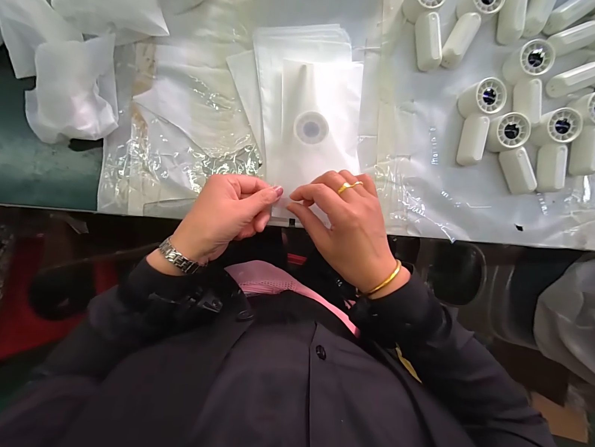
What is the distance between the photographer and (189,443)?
14.1 cm

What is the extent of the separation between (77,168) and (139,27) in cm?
19.5

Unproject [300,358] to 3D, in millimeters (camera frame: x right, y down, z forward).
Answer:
(2, 102, 204)

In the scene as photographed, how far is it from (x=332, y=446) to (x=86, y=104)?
43.0 centimetres

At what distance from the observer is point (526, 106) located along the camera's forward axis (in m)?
0.371

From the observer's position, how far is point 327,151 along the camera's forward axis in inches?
13.38

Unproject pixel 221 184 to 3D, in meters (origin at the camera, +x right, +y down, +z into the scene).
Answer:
(-0.085, -0.044, 0.299)

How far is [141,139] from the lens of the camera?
1.162 feet

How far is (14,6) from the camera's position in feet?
1.008

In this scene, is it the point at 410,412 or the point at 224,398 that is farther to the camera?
the point at 410,412

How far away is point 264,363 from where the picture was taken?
0.190m

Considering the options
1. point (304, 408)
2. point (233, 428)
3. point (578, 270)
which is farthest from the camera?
point (578, 270)

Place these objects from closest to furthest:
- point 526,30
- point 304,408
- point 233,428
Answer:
point 233,428, point 304,408, point 526,30

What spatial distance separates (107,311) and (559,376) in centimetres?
130.6

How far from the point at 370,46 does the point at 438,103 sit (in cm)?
12.5

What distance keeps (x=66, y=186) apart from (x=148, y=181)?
0.103 m

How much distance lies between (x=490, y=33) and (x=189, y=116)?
1.437ft

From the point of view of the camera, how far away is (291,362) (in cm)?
19.9

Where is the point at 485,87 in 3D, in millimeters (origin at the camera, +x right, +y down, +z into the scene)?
(251, -182, 359)

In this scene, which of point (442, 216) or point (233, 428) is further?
point (442, 216)

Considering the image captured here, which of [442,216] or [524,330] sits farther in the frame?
[524,330]

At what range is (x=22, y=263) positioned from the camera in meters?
0.680

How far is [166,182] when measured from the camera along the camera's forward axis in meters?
0.359
